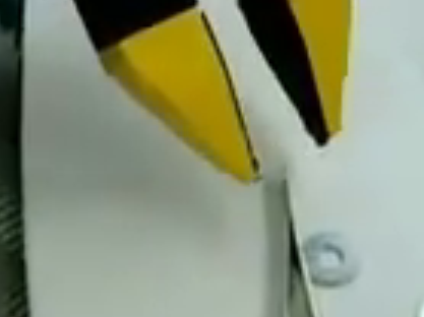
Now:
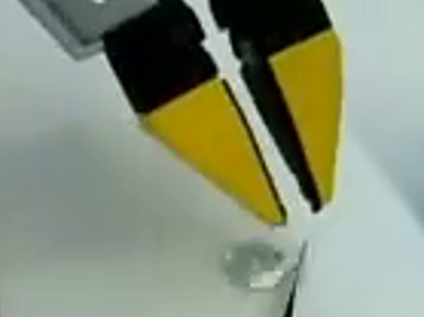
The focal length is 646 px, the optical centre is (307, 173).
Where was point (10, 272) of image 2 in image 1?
[40, 212]
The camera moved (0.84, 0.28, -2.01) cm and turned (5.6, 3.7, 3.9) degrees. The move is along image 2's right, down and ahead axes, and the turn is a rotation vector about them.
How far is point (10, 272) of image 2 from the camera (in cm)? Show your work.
Same point in image 1: (40, 212)
Lens distortion: too large to triangulate
Depth by eye ≈ 18.8 cm
